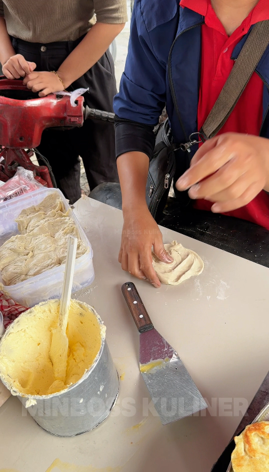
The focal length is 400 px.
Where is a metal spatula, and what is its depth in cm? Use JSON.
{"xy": [162, 367], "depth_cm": 61.7}
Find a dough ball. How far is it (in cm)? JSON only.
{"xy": [179, 265], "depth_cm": 74.9}
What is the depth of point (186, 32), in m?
0.730
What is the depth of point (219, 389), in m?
0.603
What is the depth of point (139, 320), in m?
0.669
